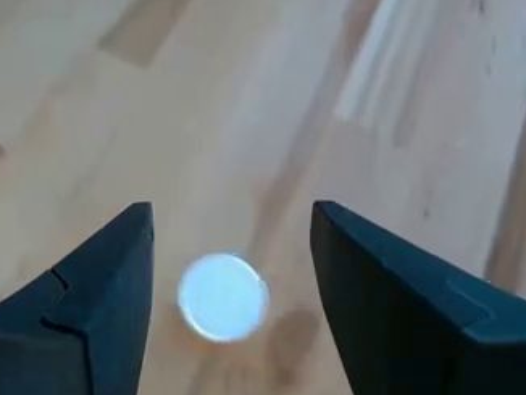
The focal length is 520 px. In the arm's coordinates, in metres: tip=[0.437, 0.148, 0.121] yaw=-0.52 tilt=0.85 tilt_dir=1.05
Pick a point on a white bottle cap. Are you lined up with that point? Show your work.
White bottle cap: pixel (223, 297)
Spot straight below the gripper: (224, 284)
Error right in the picture ≈ 0.000 m
Error up in the picture ≈ -0.004 m
Picture right, in the arm's axes = (cos(yaw), sin(yaw)) = (cos(-0.52), sin(-0.52)) = (0.868, -0.497)
Picture up, in the arm's axes = (-sin(yaw), cos(yaw)) = (0.497, 0.868)
Move = error right · picture right + error up · picture up = 0.000 · (0.868, -0.497) + (-0.004) · (0.497, 0.868) = (-0.002, -0.003) m
Goal = tip + move = (0.437, 0.148) + (-0.002, -0.003) = (0.435, 0.145) m
Distance to move = √((-0.002)² + (-0.003)²) = 0.004 m
Lined up (within 0.02 m)? 0.004 < 0.02, so yes
